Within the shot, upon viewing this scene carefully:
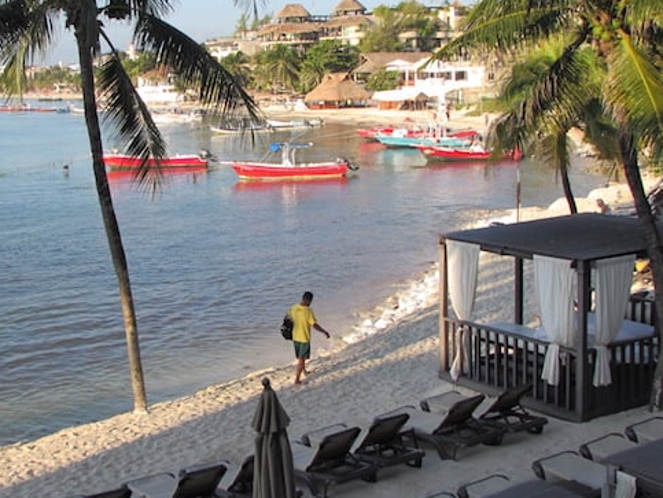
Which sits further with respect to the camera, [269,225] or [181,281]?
[269,225]

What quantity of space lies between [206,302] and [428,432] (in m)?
15.0

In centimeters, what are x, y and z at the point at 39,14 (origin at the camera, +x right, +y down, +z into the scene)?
(-367, -295, 1088)

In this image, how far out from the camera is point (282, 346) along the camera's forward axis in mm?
19139

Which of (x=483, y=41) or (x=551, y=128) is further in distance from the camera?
(x=551, y=128)

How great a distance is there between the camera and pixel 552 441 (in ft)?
32.7

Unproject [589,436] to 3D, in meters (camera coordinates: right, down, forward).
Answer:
(2.76, 2.01, 10.07)

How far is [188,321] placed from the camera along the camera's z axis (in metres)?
21.9

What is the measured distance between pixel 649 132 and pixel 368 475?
446 centimetres

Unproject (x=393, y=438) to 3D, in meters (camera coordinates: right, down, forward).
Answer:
(0.61, 1.89, 9.20)

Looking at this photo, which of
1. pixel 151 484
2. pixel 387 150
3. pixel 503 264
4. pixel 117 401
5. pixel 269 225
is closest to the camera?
pixel 151 484

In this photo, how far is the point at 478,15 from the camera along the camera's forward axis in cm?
1057

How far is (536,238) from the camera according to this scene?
439 inches

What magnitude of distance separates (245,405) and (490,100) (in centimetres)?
989

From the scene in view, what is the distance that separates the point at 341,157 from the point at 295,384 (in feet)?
185

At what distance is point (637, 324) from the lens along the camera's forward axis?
11910 mm

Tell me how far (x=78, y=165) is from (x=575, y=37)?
216 feet

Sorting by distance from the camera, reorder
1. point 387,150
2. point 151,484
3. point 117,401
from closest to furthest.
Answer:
point 151,484
point 117,401
point 387,150

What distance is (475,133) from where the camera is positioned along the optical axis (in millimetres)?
66561

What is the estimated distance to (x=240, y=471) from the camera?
8.24 meters

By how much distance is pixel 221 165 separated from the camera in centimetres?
6298

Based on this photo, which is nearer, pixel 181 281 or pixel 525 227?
pixel 525 227

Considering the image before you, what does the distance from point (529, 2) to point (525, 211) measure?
25694mm
